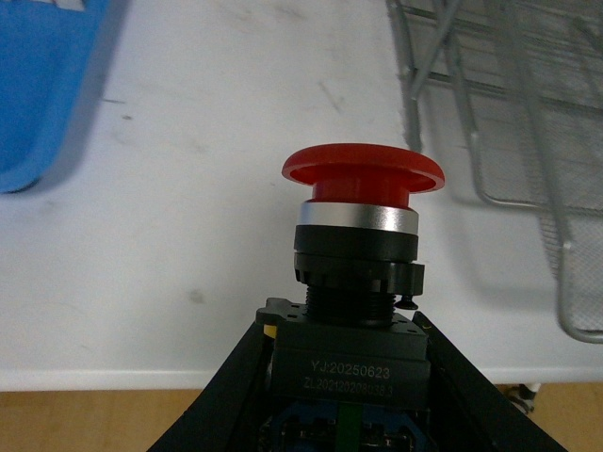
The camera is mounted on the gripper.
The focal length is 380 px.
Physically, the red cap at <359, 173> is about 0.04 metres in length.
